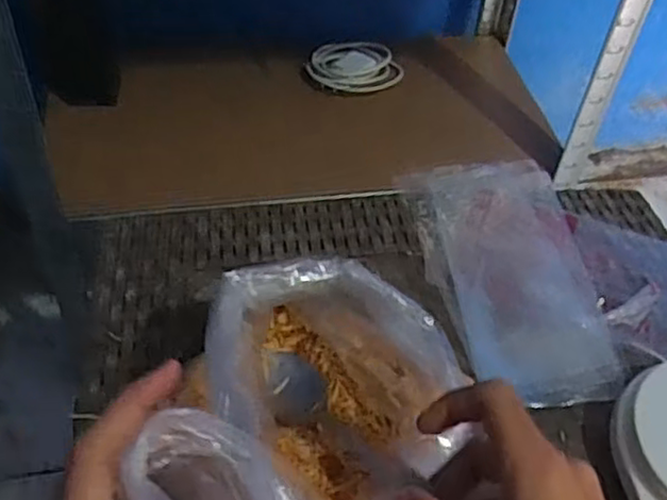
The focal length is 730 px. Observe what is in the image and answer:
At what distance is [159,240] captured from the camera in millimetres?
529

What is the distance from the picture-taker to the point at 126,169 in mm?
907

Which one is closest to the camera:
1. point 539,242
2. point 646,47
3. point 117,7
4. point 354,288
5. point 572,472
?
point 572,472

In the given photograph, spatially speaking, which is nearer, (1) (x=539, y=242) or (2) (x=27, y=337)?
(1) (x=539, y=242)

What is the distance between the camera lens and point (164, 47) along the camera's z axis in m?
0.89

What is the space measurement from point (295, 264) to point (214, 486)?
0.14 m

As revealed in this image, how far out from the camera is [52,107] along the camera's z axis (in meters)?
0.84

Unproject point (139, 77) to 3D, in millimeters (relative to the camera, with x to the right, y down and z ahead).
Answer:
(-234, -209, 888)

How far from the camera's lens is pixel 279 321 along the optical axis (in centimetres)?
45.1

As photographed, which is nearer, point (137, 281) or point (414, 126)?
point (137, 281)

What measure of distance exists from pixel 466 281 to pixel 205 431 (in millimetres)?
262

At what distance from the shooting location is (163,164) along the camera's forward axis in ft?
3.04

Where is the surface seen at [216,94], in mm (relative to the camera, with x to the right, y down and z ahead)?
(-148, -198, 929)

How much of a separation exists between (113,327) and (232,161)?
0.51 m

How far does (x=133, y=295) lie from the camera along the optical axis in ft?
1.63

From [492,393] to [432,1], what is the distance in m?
0.82

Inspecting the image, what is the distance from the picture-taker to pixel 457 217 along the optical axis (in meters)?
0.55

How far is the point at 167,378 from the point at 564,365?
292 mm

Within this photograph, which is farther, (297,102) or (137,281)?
(297,102)

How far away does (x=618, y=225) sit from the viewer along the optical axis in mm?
570

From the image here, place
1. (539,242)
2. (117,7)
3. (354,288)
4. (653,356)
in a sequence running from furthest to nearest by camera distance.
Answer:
(117,7) → (539,242) → (653,356) → (354,288)

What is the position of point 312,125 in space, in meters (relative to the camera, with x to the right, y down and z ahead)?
(-0.028, -0.164, 0.954)

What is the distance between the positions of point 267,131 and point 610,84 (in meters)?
0.43
